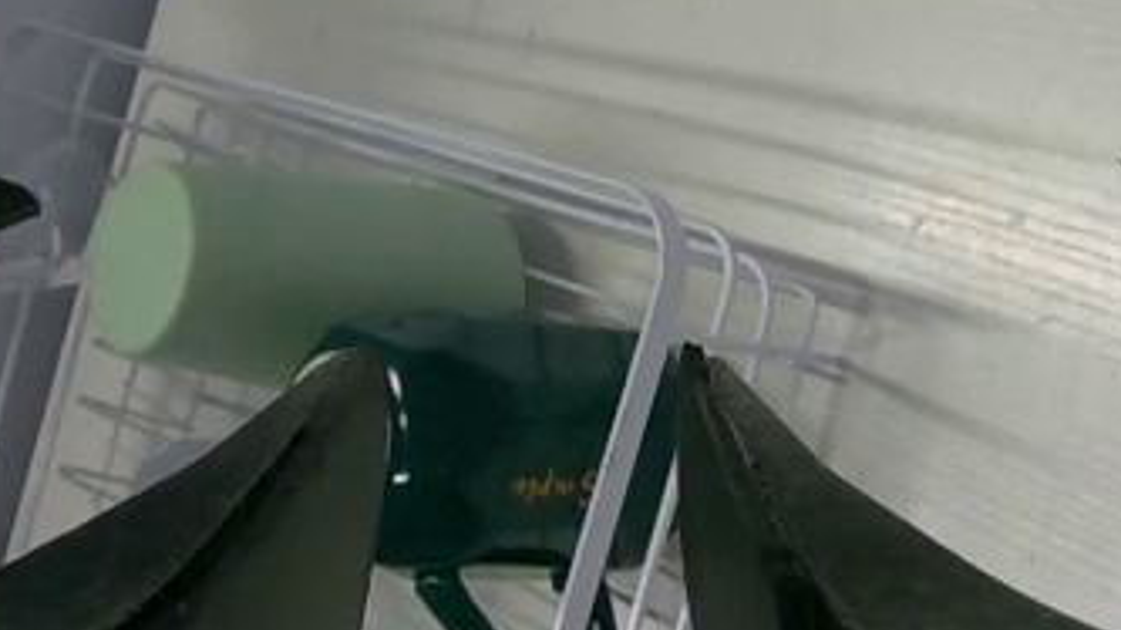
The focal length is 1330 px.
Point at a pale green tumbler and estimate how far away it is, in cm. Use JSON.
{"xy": [227, 267], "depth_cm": 39.4}
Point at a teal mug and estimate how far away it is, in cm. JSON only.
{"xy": [503, 402], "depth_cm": 36.0}
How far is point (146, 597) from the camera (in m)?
0.079
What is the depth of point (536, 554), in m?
0.377
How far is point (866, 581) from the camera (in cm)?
8.3
